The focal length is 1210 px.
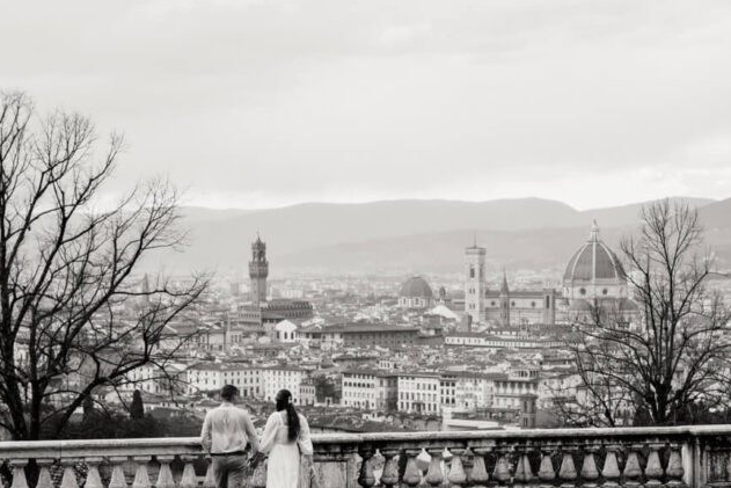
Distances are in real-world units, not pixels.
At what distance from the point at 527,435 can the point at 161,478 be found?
337cm

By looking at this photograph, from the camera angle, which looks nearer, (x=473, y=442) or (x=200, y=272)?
(x=473, y=442)

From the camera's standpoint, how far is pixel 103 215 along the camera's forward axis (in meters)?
27.1

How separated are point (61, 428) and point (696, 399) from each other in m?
21.5

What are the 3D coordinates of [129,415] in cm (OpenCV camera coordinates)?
(-854, 620, 4388)

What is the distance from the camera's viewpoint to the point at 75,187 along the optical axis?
2737 cm

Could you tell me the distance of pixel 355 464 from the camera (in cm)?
1102

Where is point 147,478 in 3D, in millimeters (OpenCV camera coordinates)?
(-1943, 2089, 10808)

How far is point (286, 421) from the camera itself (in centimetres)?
981

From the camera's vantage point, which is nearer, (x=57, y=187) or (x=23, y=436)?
(x=23, y=436)

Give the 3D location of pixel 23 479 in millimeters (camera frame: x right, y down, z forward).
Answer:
(-2994, 2062, 10639)

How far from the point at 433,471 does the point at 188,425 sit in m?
38.9

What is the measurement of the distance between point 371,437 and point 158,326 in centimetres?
1558

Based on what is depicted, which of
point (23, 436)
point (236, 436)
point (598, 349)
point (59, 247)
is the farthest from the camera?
point (598, 349)

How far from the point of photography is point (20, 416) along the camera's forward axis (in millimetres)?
21860

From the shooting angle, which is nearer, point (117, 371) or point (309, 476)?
point (309, 476)

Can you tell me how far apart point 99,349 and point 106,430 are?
20.4 feet

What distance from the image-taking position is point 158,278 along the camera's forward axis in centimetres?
3081

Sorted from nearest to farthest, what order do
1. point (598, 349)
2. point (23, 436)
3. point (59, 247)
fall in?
point (23, 436) → point (59, 247) → point (598, 349)

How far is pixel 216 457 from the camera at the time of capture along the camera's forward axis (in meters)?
9.76

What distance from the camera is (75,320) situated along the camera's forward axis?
25.2 meters

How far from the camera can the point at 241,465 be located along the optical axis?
32.0 feet

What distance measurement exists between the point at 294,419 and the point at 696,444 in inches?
158
